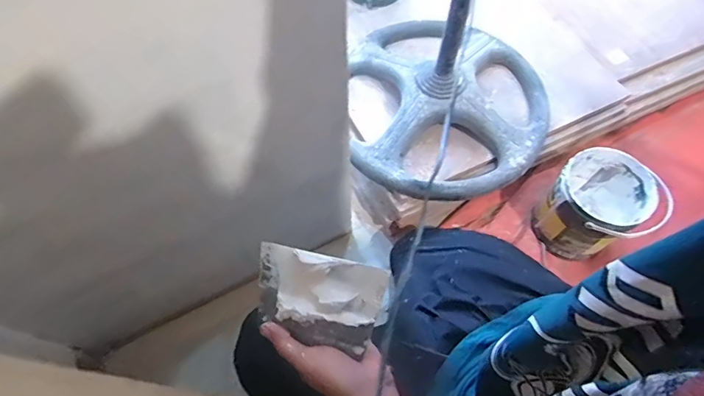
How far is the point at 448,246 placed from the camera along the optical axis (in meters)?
0.79

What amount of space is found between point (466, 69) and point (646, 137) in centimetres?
54.0

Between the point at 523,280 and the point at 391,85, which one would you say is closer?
the point at 523,280

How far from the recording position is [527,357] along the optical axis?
0.38 metres

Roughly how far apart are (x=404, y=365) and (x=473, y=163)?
47.7cm

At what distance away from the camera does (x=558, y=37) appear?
3.882ft

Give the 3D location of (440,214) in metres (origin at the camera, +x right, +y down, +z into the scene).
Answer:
(0.207, 0.039, 1.058)

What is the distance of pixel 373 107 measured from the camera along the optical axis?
1.00 meters

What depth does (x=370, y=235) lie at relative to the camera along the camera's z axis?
99.9 centimetres

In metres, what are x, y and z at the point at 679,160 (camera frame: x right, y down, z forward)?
(0.798, -0.091, 1.095)

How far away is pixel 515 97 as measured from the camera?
1.03m

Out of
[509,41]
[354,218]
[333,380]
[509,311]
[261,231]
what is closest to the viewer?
[333,380]

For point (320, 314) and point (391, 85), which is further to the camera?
point (391, 85)

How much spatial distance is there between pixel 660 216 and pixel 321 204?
2.021 feet

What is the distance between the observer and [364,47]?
1.03m

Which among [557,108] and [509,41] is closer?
[557,108]

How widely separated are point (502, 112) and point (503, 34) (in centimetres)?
36.7

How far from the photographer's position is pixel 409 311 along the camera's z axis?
2.256 ft

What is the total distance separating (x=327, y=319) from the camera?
0.43m

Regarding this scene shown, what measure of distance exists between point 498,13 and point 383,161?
0.66 meters

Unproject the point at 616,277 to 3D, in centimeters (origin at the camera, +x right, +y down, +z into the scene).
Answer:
(14.7, 4.4, 25.0)

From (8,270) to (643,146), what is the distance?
1311mm

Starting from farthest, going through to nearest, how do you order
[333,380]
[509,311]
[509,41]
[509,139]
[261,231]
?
[509,41] > [509,139] > [261,231] > [509,311] > [333,380]
